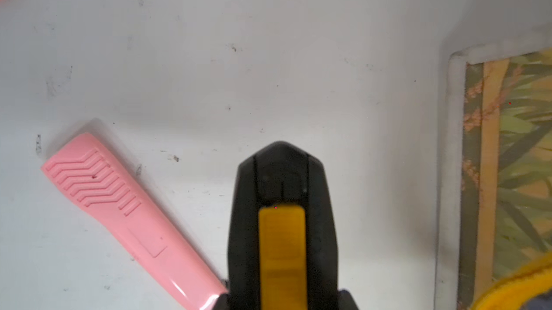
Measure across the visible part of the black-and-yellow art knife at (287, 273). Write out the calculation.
Real size ≈ 3.0 cm
Opposite edges: (229, 274), (337, 273)
Size in pixels = sqrt((337 - 229)^2 + (274 - 273)^2) = 108 px
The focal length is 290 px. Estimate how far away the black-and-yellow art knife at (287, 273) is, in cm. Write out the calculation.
Distance from the camera = focal length * real size / size in pixels = 290 * 3.0 / 108 = 8.1 cm
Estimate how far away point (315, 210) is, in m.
0.082
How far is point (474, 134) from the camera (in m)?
0.224
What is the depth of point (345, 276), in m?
0.214
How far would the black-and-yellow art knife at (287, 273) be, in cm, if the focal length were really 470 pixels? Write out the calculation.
Distance from the camera = focal length * real size / size in pixels = 470 * 3.0 / 108 = 13.1 cm
